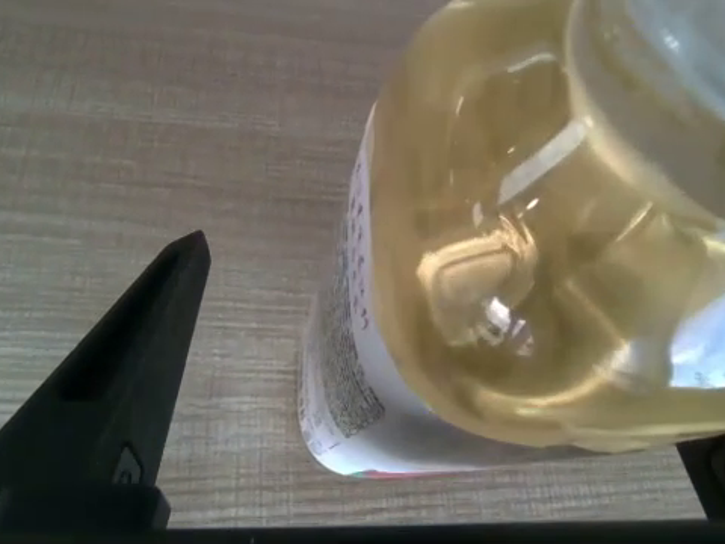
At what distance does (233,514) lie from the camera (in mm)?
152

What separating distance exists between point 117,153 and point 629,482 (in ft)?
0.788

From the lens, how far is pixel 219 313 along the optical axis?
0.177 meters

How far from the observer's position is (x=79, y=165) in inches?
7.47

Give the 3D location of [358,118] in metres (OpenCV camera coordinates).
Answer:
(-0.002, -0.073, 0.232)

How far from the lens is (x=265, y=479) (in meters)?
0.158

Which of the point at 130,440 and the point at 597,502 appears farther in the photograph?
the point at 597,502

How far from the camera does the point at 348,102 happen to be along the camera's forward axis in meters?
0.236

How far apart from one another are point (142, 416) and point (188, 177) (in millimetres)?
138

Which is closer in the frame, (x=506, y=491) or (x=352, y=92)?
(x=506, y=491)

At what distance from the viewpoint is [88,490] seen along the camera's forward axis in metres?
0.061

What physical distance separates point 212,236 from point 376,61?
133 mm

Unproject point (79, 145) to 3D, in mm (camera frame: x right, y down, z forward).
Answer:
(-114, -51, 194)

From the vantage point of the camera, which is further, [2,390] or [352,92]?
[352,92]

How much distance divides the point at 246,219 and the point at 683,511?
206mm

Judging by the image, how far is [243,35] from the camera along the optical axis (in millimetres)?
241

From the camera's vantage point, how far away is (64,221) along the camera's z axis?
178 mm

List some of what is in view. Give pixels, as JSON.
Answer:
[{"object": "bottle", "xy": [559, 257]}]
